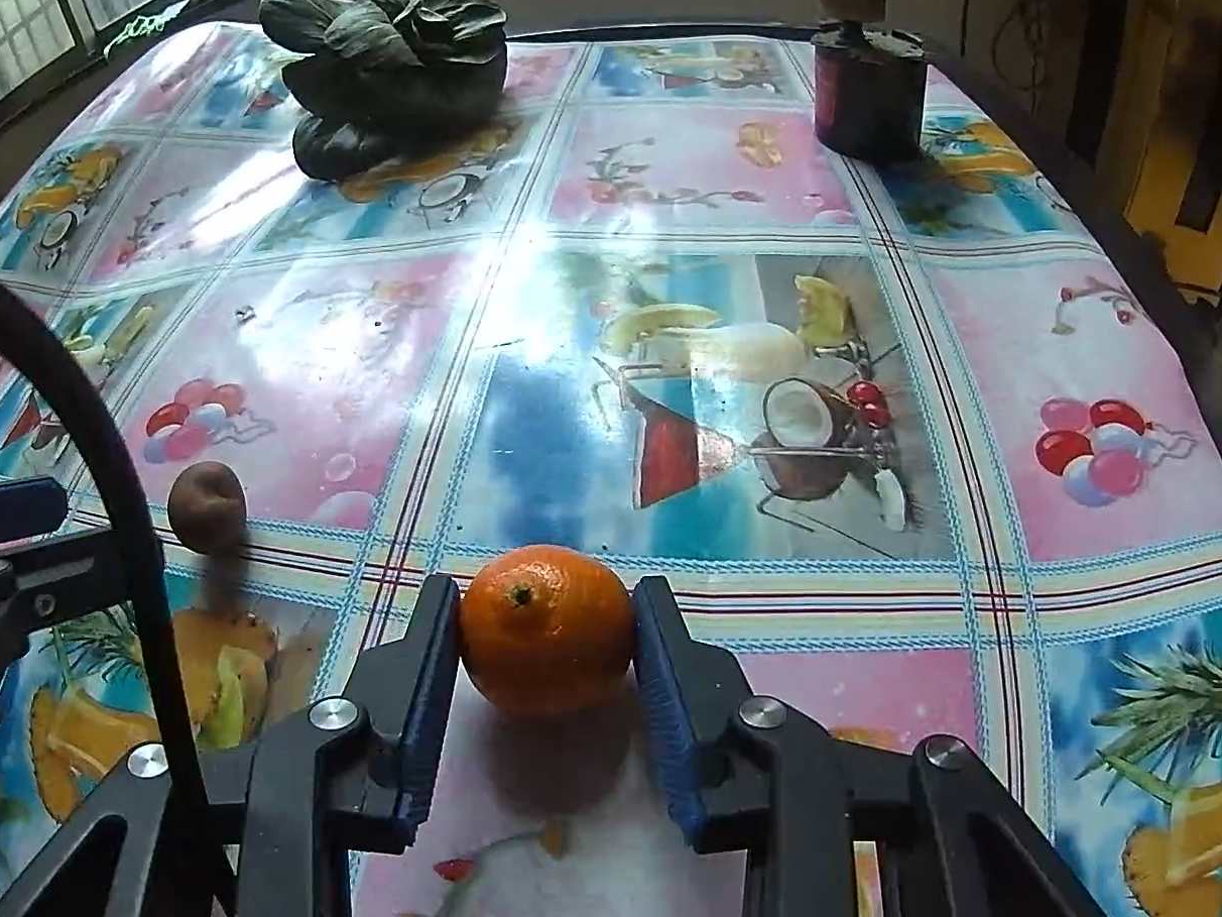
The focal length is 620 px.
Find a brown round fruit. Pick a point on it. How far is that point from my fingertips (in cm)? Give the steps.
Where the fingertips would meet: at (539, 611), depth ≈ 12.9 cm
Brown round fruit: at (548, 636), depth ≈ 10.2 cm
Forward = object depth − fingertip depth = 10.2 − 12.9 = -2.7 cm
Right of the fingertips ≈ 0.1 cm
Down from the fingertips ≈ -0.3 cm
Total distance = √(forward² + right² + down²) = √((-2.7)² + 0.1² + (-0.3)²) = 2.7 cm
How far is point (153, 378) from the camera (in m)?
0.225
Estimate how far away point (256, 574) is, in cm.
15.7
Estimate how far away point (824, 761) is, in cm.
6.5
